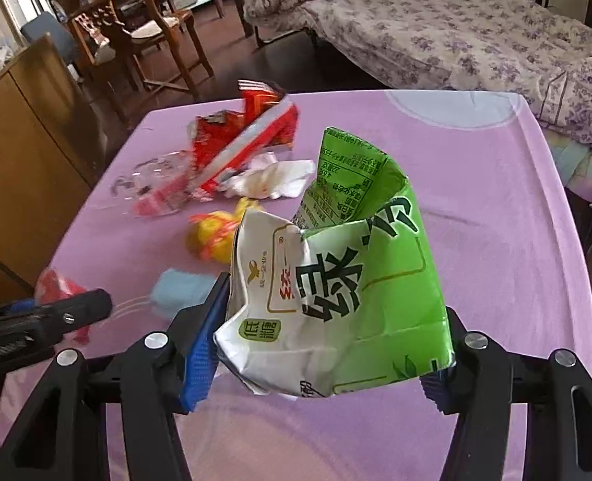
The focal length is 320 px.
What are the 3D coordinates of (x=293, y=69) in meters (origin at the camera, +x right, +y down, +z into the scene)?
(-0.020, -0.808, 1.368)

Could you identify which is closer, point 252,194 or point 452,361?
point 452,361

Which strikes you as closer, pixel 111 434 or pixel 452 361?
pixel 452 361

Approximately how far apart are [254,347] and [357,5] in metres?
1.217

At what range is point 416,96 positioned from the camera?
285mm

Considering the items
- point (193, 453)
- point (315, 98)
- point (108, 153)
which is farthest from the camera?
point (108, 153)

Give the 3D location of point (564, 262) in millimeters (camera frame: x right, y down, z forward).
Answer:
(179, 22, 161)

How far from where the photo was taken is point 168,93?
1.536m

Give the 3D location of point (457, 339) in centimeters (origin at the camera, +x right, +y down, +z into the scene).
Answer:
(4.3, 2.8, 7.6)

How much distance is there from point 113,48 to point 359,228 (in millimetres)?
1395

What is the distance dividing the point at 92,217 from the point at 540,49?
104.0cm

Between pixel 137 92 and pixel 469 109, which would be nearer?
pixel 469 109

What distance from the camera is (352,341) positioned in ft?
0.248

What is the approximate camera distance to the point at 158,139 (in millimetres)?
356

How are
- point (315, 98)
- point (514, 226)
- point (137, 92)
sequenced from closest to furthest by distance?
point (514, 226), point (315, 98), point (137, 92)

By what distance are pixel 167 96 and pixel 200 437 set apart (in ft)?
5.722

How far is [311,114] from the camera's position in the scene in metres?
0.305

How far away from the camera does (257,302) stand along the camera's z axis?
0.303 feet

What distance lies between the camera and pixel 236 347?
0.087 m

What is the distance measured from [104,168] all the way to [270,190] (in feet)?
4.583

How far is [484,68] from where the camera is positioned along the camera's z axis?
0.512m

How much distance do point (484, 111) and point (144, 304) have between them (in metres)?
0.347

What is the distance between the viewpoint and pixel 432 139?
248 mm
